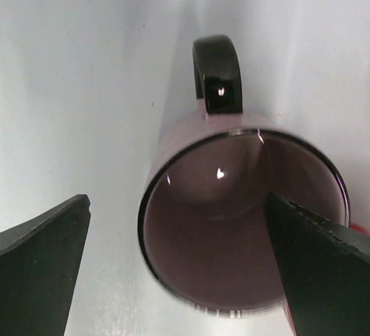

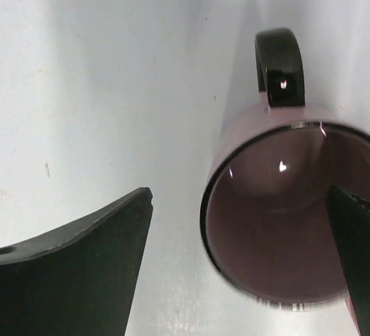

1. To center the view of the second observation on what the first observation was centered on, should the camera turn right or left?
right
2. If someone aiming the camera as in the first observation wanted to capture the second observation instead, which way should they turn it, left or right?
left
